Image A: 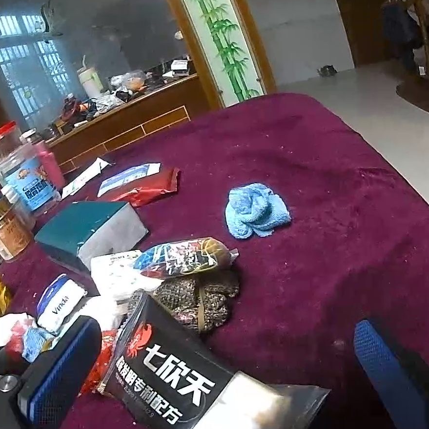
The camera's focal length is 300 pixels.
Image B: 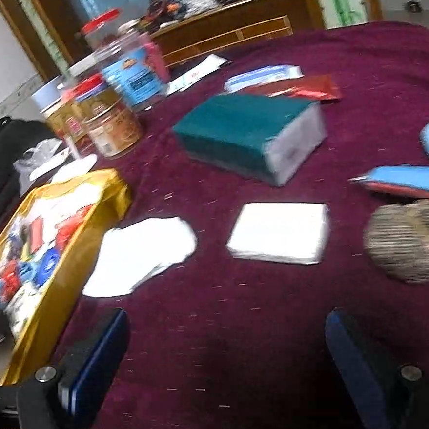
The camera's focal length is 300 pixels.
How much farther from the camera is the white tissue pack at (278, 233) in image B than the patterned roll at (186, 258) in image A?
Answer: 4.5 centimetres
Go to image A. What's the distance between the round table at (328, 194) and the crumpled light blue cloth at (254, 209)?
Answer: about 8.5 centimetres
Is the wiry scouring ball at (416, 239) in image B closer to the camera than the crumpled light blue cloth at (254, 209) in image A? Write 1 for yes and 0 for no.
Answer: 1
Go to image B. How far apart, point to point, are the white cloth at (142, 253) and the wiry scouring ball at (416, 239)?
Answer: about 21.6 centimetres
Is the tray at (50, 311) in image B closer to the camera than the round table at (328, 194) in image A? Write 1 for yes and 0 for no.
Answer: 1
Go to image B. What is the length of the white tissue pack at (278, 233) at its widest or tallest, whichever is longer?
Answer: about 7.6 centimetres
